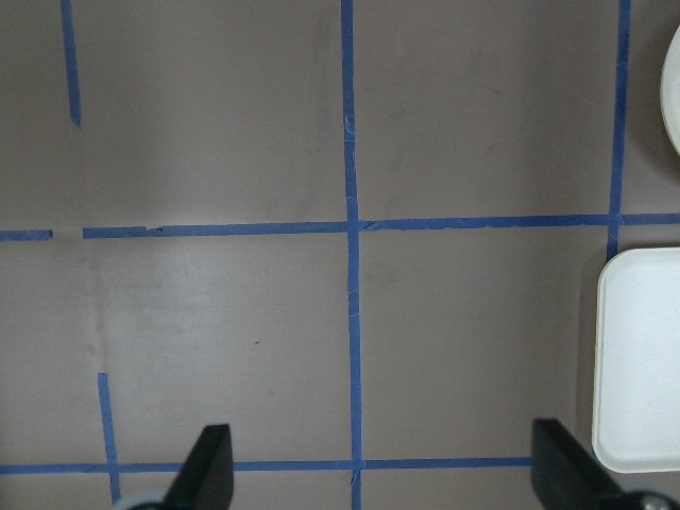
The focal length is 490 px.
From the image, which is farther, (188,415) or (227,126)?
(188,415)

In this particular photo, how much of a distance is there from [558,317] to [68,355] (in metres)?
0.475

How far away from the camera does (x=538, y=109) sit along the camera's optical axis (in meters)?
0.438

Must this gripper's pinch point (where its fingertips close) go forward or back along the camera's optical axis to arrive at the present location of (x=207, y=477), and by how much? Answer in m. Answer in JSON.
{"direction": "back", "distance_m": 0.039}

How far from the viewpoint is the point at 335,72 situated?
1.423 feet

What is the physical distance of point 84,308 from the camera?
47.3cm

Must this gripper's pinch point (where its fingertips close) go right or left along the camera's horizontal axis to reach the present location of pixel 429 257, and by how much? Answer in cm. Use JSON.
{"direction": "right", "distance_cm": 7.0}

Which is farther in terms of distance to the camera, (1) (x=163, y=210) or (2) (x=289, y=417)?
(2) (x=289, y=417)

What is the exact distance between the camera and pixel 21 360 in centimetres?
48.3

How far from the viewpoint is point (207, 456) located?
0.413ft

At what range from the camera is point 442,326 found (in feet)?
1.555

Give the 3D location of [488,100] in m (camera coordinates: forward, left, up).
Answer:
(0.437, -0.129, 0.137)

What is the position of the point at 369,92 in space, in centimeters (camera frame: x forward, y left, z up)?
(43.6, -2.4, 14.3)

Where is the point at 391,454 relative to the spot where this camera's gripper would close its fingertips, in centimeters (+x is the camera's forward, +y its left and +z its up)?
(33.7, -3.8, -14.3)

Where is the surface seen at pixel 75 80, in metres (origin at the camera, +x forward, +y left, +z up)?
(0.436, 0.236, 0.155)

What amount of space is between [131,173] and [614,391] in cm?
50.4

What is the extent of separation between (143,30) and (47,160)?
14.7cm

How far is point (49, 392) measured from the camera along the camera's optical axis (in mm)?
489

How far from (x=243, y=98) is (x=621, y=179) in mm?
347

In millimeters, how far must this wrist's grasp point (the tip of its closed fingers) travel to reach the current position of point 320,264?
310

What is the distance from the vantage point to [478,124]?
0.440 m

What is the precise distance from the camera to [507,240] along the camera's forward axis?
459 millimetres

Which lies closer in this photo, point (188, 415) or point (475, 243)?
point (475, 243)

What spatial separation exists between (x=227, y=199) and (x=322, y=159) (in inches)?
3.71

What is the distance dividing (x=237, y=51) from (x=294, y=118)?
0.246 ft
